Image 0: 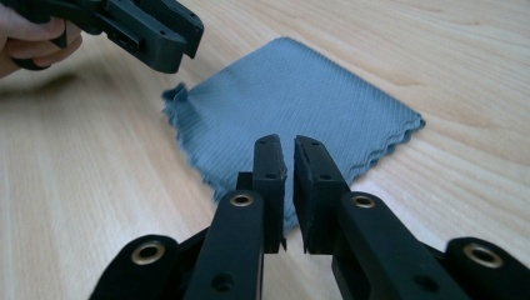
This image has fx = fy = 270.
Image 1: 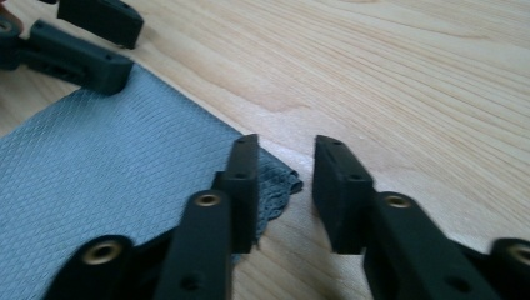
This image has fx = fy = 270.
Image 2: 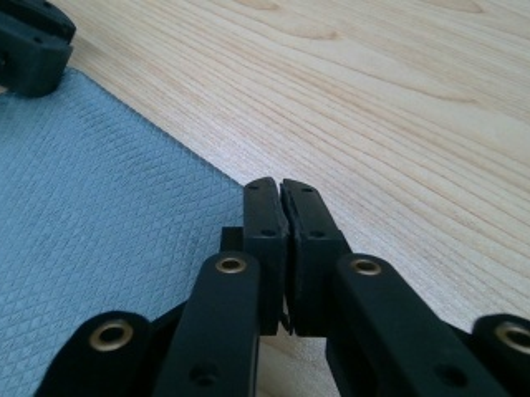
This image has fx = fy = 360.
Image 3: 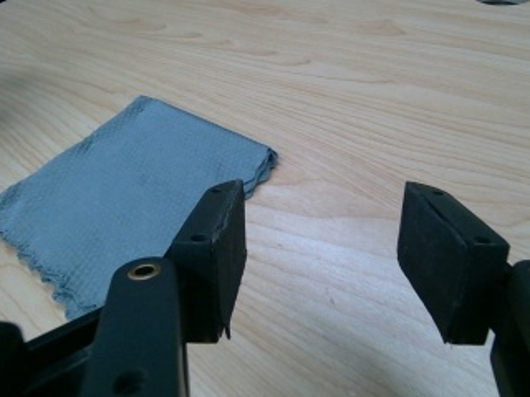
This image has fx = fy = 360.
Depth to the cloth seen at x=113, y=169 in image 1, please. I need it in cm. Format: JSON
{"estimate_cm": 10.5}
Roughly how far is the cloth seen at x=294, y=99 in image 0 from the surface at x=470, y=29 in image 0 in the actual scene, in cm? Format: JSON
{"estimate_cm": 16.2}
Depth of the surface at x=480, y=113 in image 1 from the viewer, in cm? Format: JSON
{"estimate_cm": 12.2}
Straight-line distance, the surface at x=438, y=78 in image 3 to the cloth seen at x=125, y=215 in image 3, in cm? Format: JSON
{"estimate_cm": 20.7}
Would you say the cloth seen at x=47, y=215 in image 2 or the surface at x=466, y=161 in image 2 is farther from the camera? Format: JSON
{"estimate": "surface at x=466, y=161 in image 2"}
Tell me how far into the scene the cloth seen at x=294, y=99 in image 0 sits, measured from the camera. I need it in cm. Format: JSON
{"estimate_cm": 18.6}
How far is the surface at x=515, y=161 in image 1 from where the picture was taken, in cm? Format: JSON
{"estimate_cm": 10.9}
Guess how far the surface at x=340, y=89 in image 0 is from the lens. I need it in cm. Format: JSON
{"estimate_cm": 18.6}
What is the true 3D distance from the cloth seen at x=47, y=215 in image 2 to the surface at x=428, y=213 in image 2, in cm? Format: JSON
{"estimate_cm": 11.8}
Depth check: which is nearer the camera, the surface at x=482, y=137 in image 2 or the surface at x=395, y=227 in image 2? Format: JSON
{"estimate": "surface at x=395, y=227 in image 2"}
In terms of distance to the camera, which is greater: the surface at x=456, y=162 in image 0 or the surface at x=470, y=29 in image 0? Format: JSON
{"estimate": "surface at x=470, y=29 in image 0"}
